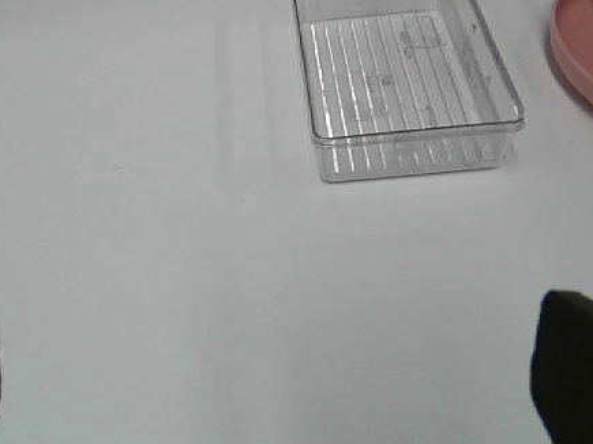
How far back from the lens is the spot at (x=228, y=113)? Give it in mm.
Looks like 496 millimetres.
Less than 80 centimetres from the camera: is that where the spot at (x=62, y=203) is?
yes
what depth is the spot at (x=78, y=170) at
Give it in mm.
About 467 millimetres.
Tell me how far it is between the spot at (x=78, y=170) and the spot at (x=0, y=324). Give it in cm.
Just about 12.0 centimetres.
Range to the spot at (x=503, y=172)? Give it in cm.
Roughly 45.8 centimetres from the viewpoint.
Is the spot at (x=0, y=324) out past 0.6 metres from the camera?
no
